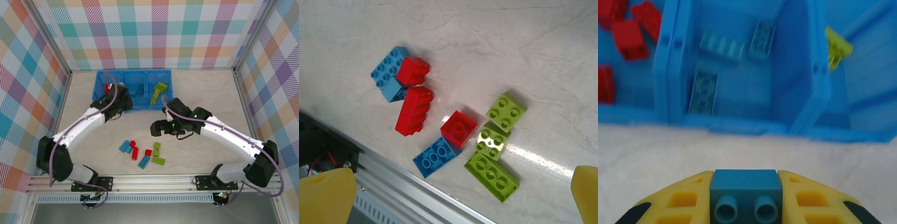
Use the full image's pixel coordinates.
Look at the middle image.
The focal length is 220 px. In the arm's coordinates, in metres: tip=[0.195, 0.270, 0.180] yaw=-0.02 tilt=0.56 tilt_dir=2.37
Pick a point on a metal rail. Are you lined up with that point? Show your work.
Metal rail: pixel (367, 184)
Spot straight below the gripper: (522, 117)
Gap right in the picture ≈ -0.264 m
Gap up in the picture ≈ -0.140 m
Picture right, in the arm's axes = (cos(yaw), sin(yaw)) = (cos(-0.02), sin(-0.02)) = (1.000, -0.020)
Picture up, in the arm's axes = (-sin(yaw), cos(yaw)) = (0.020, 1.000)
Move = gap right × picture right + gap up × picture up = -0.264 × (1.000, -0.020) + (-0.140) × (0.020, 1.000) = (-0.267, -0.135) m
Goal = tip + move = (0.195, 0.270) + (-0.267, -0.135) = (-0.072, 0.135) m
Length of the move = √((-0.267)² + (-0.135)²) = 0.299 m
Lined up (within 0.02 m)? 0.299 ≥ 0.02, so no
